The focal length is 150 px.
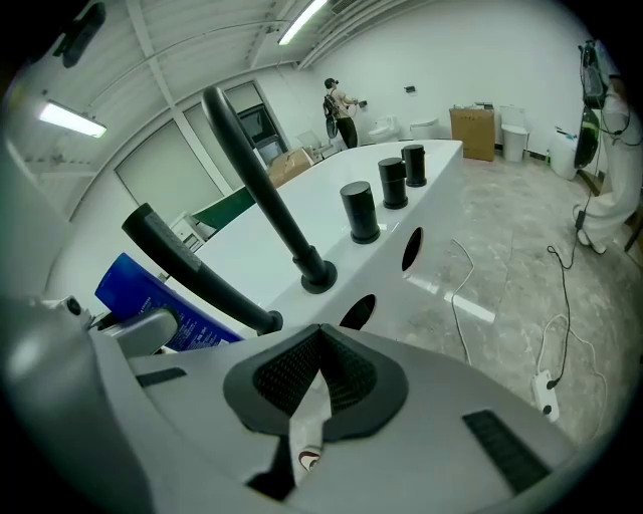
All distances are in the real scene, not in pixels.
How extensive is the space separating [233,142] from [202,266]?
11.1 centimetres

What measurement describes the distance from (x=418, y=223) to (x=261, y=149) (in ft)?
12.261

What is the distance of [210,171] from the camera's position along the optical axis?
7.640 feet

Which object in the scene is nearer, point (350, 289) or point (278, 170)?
point (350, 289)

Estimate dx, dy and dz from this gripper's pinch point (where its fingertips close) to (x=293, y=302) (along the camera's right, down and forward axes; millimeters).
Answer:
(-35, 17, 100)

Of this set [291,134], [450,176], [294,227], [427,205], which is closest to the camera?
[294,227]

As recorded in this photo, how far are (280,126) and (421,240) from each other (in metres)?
3.767

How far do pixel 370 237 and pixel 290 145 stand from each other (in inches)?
146.25

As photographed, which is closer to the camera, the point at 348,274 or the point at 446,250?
the point at 348,274

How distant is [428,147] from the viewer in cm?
45.4

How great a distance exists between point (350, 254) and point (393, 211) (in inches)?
4.91

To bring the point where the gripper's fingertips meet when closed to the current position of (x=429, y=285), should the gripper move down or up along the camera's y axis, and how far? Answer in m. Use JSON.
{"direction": "down", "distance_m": 0.101}

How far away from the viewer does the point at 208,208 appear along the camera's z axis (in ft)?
6.745

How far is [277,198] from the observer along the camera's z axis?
0.469 feet

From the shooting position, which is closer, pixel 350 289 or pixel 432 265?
pixel 350 289

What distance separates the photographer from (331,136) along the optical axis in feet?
8.129

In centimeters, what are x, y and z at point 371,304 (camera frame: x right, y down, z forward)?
(9.3, 10.0, 27.8)

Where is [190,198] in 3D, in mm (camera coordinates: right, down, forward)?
(-2653, -1100, 2341)

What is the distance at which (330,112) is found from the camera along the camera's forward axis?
2196mm

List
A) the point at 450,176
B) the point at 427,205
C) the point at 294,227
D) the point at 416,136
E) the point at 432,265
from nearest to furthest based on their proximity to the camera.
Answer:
the point at 294,227, the point at 427,205, the point at 450,176, the point at 432,265, the point at 416,136

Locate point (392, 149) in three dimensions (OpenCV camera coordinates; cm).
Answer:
(34.2, -51.7, 62.3)

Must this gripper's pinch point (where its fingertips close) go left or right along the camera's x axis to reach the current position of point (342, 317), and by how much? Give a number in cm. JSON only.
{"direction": "right", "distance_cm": 3.6}

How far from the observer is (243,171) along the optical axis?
0.377ft

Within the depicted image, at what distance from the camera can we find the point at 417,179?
276mm

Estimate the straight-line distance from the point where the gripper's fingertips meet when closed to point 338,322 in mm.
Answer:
128

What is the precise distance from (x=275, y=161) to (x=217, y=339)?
2676 mm

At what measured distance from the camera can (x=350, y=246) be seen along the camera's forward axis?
9.51 inches
